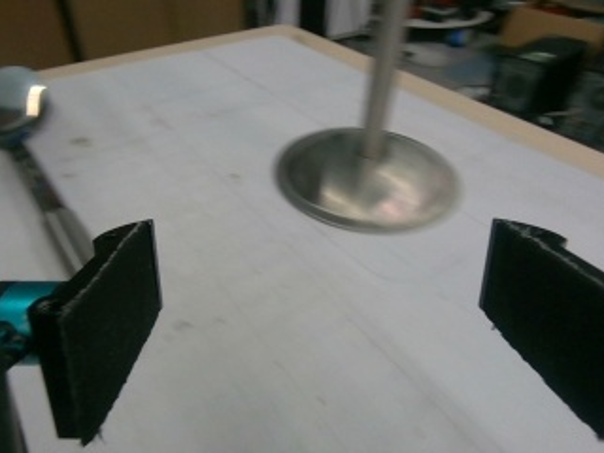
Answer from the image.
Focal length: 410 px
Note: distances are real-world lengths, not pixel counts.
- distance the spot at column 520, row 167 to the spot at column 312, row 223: 0.194 metres
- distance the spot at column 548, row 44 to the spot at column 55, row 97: 1.673 metres
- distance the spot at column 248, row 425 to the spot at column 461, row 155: 0.289 metres
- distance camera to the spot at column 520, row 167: 0.355 metres
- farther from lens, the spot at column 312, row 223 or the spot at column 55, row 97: The spot at column 55, row 97
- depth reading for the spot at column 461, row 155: 0.367 metres
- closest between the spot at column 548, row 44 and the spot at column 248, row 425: The spot at column 248, row 425
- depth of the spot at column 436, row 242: 0.280 metres
